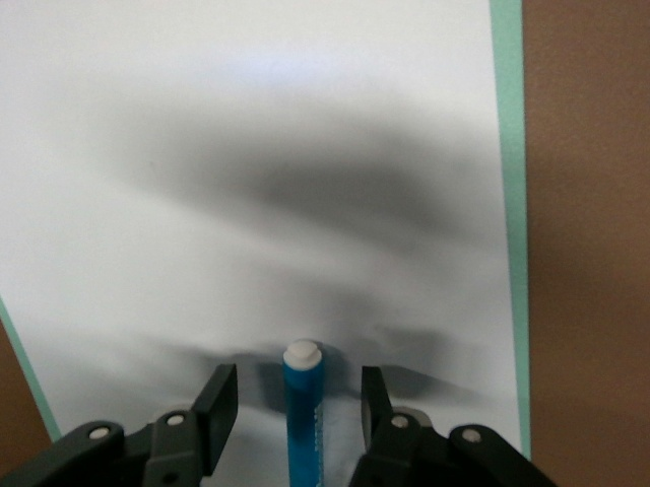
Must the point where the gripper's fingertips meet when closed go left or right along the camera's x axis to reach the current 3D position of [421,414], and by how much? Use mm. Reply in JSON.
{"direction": "right", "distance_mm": 46}

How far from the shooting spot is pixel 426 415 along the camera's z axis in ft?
0.494

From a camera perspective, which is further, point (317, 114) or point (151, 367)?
point (151, 367)

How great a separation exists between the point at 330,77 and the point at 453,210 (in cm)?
6.4

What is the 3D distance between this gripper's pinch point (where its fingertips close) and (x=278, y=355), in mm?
17

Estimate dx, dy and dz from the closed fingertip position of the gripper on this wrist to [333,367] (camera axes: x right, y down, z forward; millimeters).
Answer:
(13, -8, 1)

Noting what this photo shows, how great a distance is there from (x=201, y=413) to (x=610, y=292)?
6.03 inches

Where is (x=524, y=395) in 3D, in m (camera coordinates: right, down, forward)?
(0.082, 0.062, 0.162)

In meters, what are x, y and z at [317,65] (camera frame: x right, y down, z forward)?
(-0.004, -0.061, 0.133)

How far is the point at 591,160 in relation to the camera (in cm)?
13.6

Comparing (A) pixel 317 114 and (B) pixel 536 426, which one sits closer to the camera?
(A) pixel 317 114

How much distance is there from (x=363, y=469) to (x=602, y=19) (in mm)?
150

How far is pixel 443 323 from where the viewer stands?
6.11 inches

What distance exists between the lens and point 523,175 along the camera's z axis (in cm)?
13.8

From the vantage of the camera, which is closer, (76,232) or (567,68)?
(567,68)

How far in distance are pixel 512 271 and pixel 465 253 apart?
19mm

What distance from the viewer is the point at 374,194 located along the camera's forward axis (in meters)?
0.143

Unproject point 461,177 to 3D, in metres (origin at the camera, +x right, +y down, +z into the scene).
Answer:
(0.048, -0.024, 0.139)

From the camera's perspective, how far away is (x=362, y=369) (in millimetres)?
148

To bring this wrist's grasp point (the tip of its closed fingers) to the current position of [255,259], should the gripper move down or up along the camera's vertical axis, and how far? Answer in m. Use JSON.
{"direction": "up", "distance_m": 0.054}

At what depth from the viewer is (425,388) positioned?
0.164 metres

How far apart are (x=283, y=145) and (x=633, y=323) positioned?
15.0 centimetres

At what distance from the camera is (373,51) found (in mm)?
131

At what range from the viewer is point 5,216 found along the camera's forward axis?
158mm

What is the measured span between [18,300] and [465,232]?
0.188 m
